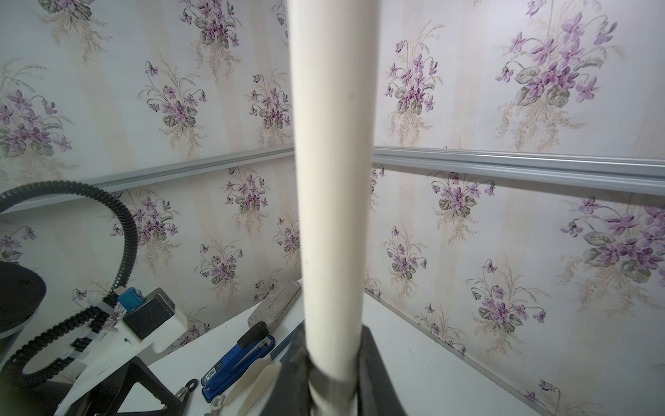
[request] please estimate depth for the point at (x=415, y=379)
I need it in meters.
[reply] Approximately 0.455 meters.
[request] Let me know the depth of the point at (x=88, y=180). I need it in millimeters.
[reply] Approximately 430 millimeters.
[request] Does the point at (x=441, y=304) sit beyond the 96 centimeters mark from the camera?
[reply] No.
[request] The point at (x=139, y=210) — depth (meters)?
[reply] Approximately 0.506 meters.
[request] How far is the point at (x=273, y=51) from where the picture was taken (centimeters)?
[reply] Approximately 61.4 centimeters.
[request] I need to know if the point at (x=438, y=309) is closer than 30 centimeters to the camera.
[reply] No.
